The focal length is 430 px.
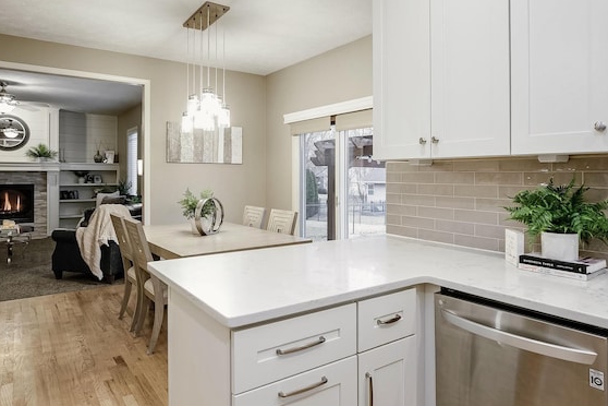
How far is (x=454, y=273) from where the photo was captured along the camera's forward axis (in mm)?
1551

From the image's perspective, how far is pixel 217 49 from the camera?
15.0 ft

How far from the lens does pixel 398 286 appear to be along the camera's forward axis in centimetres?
144

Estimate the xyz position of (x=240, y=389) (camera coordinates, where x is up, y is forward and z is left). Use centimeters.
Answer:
(-48, 110, 16)

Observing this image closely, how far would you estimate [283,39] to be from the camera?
4.25m

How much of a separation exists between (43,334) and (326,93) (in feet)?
11.2

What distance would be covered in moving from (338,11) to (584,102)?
257 cm

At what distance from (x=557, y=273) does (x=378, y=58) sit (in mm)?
1272

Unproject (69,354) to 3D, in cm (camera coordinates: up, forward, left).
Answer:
(-105, 301, 163)

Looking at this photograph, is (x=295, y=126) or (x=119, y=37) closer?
(x=119, y=37)

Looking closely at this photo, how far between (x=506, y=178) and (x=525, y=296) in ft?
2.61

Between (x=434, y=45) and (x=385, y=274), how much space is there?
103 centimetres

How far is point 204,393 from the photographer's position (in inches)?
50.1

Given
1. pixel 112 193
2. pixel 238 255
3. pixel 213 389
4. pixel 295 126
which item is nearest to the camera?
pixel 213 389

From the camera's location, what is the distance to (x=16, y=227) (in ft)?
21.3

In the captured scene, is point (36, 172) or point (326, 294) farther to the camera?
point (36, 172)

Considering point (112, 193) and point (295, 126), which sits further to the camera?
point (112, 193)

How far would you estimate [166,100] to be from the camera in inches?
196

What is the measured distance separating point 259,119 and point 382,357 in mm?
4631

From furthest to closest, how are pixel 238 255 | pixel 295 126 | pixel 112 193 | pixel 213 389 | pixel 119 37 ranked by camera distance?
pixel 112 193 → pixel 295 126 → pixel 119 37 → pixel 238 255 → pixel 213 389

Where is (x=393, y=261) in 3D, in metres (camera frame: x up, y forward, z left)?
(-0.25, 1.78, -0.38)

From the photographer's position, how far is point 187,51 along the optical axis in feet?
15.3

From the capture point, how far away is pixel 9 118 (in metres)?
8.38
